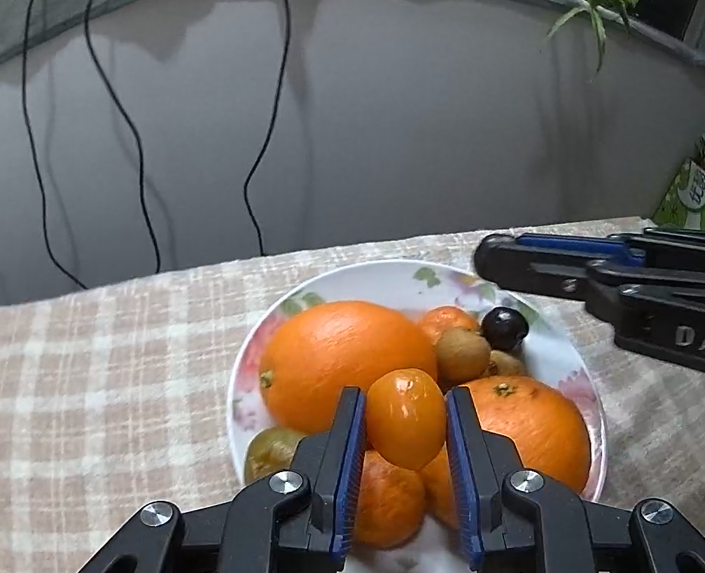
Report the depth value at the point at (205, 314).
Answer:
Estimated at 247 mm.
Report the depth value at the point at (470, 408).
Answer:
Estimated at 104 mm.
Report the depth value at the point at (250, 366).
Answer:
Estimated at 190 mm.
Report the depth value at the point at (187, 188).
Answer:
Estimated at 419 mm.
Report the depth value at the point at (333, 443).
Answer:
Estimated at 93 mm.
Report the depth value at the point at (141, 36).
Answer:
Estimated at 292 mm.
